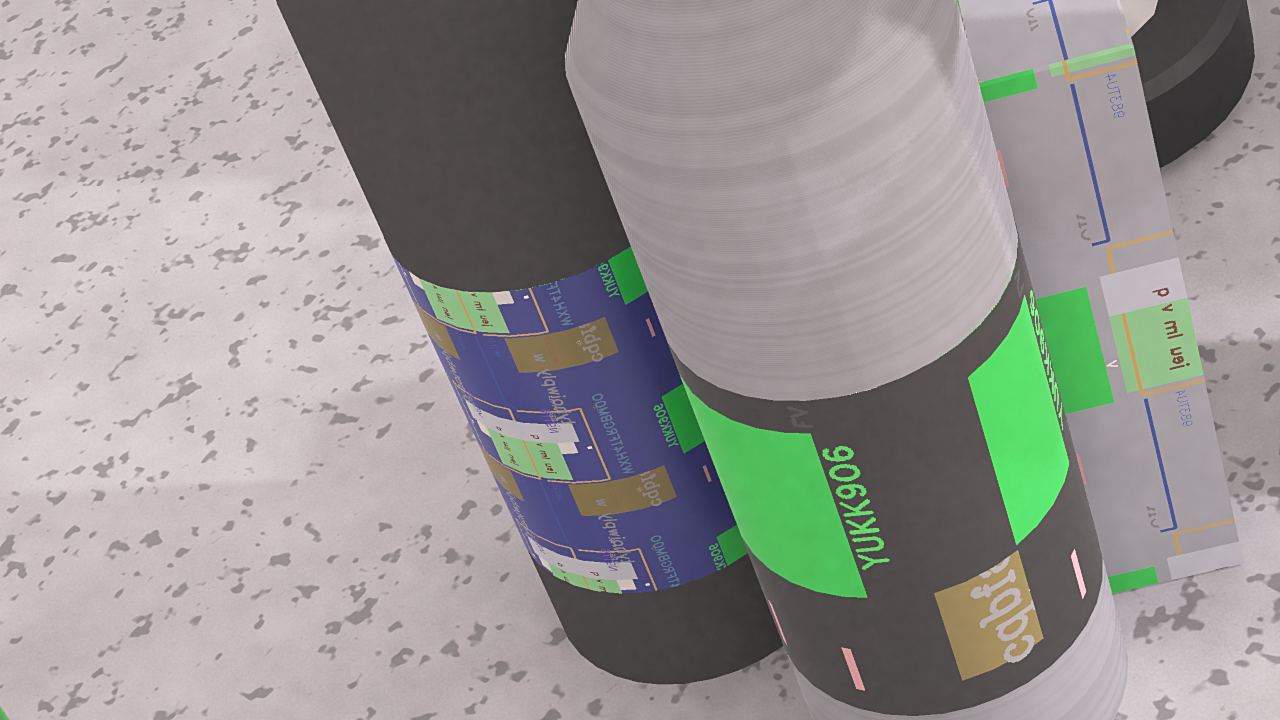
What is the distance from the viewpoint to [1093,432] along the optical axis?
74.2 centimetres

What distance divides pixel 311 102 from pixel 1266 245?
0.383 meters

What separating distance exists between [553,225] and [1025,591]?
0.148 m

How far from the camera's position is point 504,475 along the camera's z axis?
2.529ft

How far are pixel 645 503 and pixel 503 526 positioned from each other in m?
0.126

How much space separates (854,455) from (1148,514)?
139mm

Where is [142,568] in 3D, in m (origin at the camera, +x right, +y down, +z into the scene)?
(-0.160, 0.067, 0.908)

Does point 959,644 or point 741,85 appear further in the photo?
point 959,644

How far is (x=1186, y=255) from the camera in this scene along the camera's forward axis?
2.870ft

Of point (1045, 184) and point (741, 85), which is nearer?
point (741, 85)

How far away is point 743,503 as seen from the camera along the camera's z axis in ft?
2.275

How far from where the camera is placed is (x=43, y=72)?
114.4 centimetres

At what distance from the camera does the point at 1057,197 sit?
2.260ft

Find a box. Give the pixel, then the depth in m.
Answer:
(1106, 280), 0.707 m

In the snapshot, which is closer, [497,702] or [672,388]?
[672,388]

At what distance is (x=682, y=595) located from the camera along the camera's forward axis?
2.562ft

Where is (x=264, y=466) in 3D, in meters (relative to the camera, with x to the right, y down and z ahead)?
(-0.123, 0.035, 0.927)

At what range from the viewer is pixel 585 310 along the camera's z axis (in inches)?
27.98
